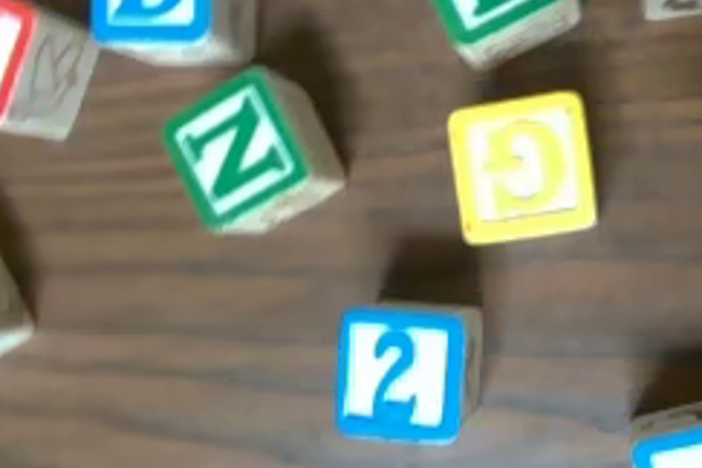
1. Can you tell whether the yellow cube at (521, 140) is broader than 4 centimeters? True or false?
false
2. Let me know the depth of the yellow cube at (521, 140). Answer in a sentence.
The camera is 20.8 centimeters from the yellow cube at (521, 140).
